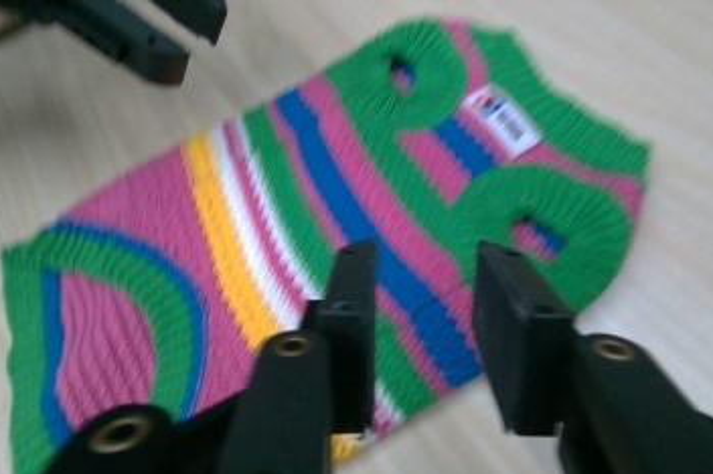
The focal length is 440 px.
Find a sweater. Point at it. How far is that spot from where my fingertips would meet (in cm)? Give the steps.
Where the fingertips would meet: at (417, 268), depth: about 11.2 cm
Sweater: at (288, 191), depth: about 19.7 cm
Forward = object depth - fingertip depth = 19.7 - 11.2 = 8.5 cm
Right of the fingertips: about -5.1 cm
Down from the fingertips: about -3.0 cm
Total distance = sqrt(forward^2 + right^2 + down^2) = sqrt(8.5^2 + (-5.1)^2 + (-3.0)^2) = 10.4 cm
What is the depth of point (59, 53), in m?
0.278
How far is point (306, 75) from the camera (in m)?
0.233
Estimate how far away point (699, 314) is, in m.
0.154
